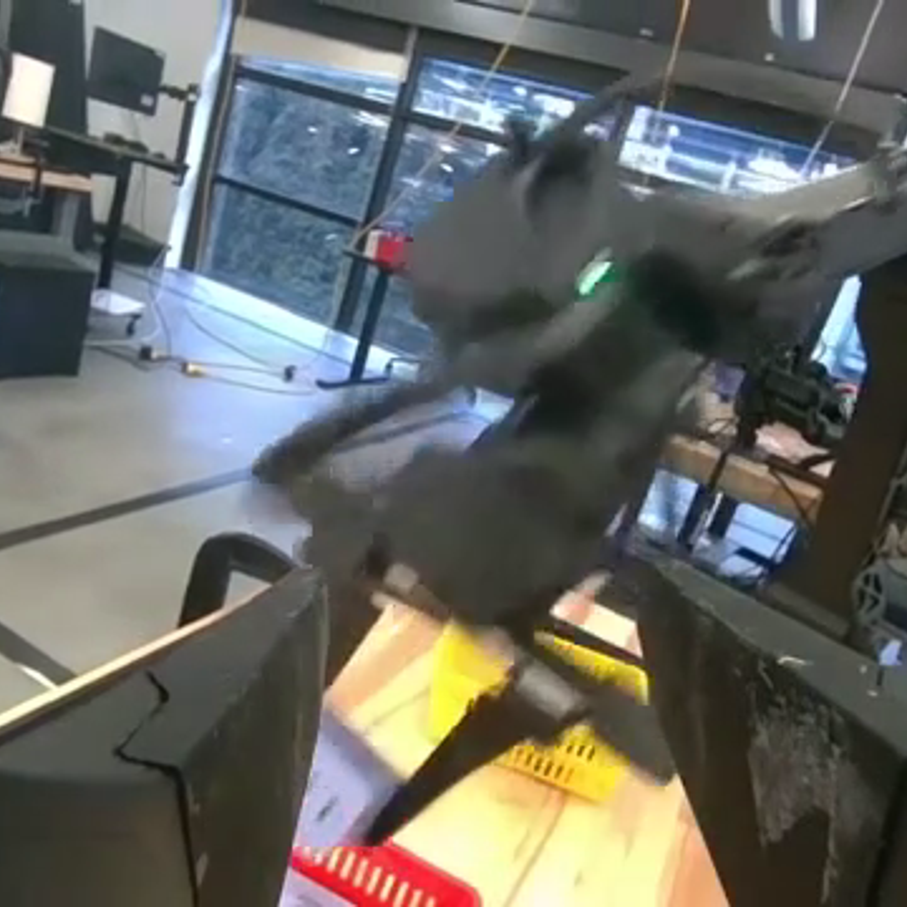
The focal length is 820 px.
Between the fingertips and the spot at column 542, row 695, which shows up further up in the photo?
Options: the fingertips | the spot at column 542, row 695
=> the fingertips
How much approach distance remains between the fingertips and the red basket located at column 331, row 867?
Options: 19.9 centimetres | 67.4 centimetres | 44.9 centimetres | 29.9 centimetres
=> 19.9 centimetres
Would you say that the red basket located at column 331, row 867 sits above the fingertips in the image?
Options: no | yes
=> no
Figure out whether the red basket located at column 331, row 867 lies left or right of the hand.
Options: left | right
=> left
